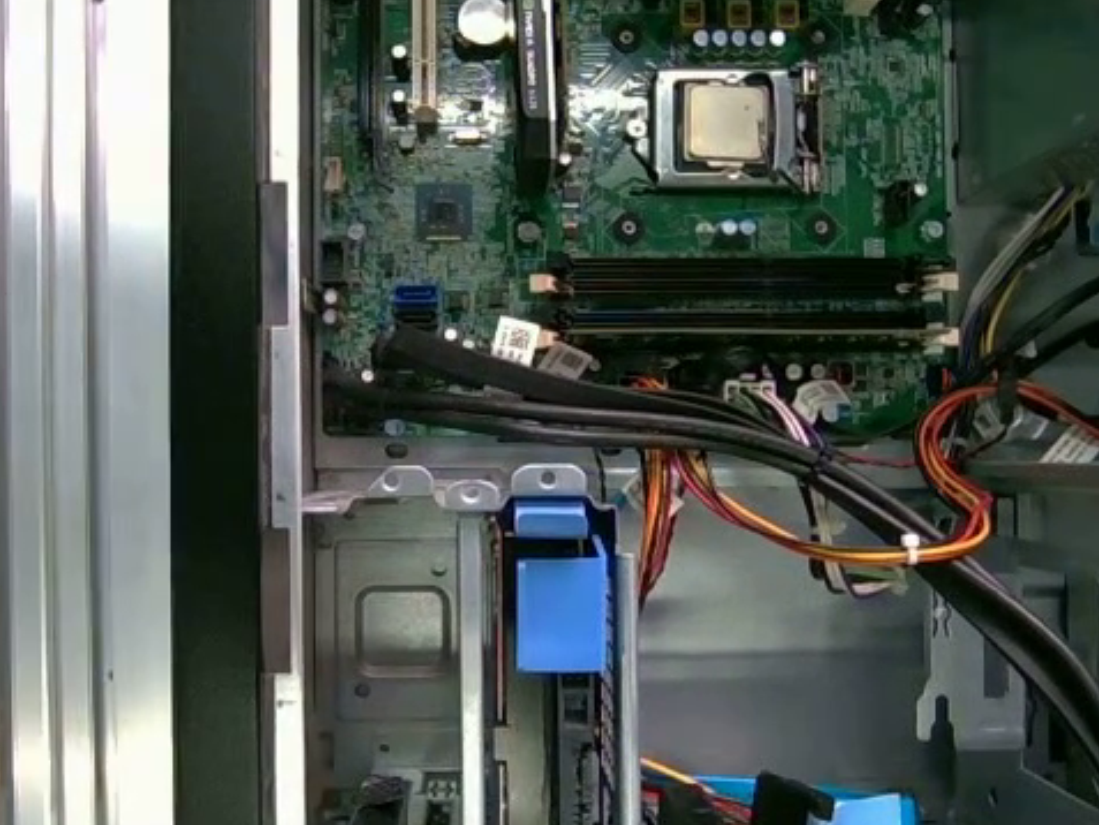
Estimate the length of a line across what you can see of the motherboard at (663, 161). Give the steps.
True span ≈ 24.4 cm
Endpoints: (319, 161), (943, 161)
Span in pixels = 943 - 319 = 624 px
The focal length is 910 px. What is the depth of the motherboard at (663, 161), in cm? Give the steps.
Distance from the camera = focal length * true span / span in pixels = 910 * 24.4 / 624 = 35.6 cm
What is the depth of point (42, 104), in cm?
37.1
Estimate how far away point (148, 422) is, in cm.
37.0
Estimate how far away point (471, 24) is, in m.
0.35
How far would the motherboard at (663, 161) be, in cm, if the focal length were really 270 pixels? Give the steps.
Distance from the camera = focal length * true span / span in pixels = 270 * 24.4 / 624 = 10.6 cm
